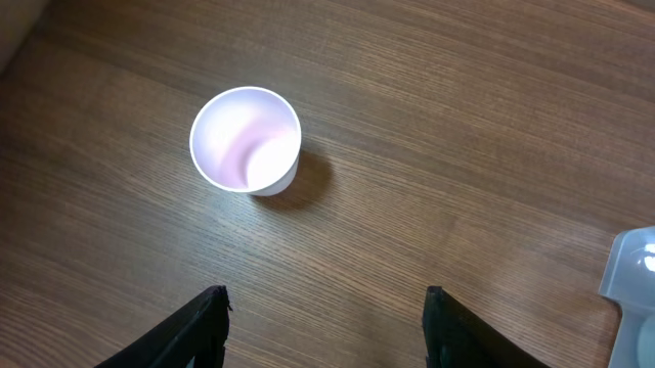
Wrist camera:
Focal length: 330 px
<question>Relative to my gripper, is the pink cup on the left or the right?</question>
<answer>left</answer>
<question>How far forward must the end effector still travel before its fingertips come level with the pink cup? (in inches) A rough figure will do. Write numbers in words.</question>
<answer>nine inches</answer>
